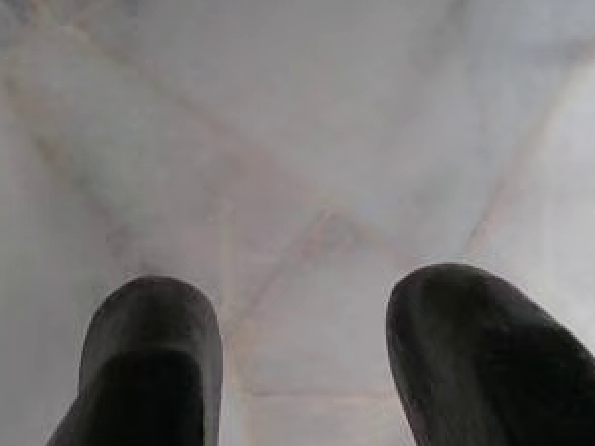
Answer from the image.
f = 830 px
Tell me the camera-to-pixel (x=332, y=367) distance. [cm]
64.4
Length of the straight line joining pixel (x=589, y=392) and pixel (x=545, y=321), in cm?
1.5
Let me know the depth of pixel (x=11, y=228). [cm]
65.9
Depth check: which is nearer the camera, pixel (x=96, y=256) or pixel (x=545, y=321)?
pixel (x=545, y=321)
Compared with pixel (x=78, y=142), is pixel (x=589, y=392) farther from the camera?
no
